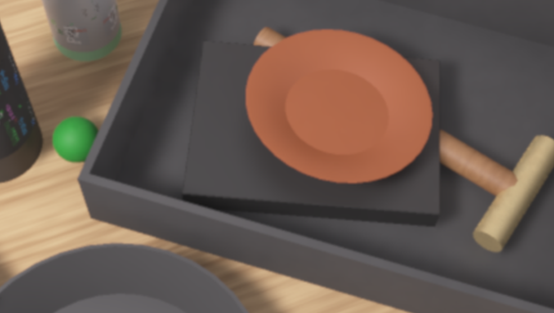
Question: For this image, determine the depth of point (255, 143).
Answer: 85.3 cm

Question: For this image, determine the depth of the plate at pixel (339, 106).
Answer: 86.0 cm

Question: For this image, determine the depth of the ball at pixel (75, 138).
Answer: 84.2 cm

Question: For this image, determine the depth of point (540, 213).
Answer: 85.9 cm

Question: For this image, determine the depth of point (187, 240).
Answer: 82.7 cm

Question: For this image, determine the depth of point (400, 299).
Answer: 79.9 cm

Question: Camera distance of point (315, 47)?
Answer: 88.2 cm

